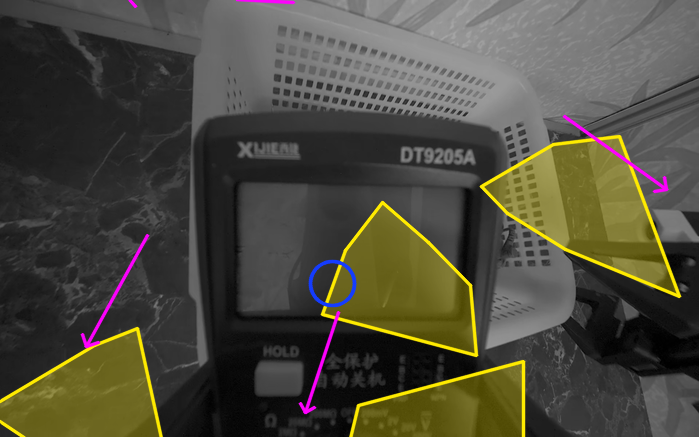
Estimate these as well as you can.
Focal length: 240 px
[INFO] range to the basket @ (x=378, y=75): 25.2 cm
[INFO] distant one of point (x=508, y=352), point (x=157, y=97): point (x=508, y=352)
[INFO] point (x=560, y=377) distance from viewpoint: 38.0 cm
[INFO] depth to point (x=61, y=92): 21.1 cm
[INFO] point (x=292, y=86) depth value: 24.4 cm
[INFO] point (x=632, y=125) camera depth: 50.7 cm
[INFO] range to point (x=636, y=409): 43.7 cm
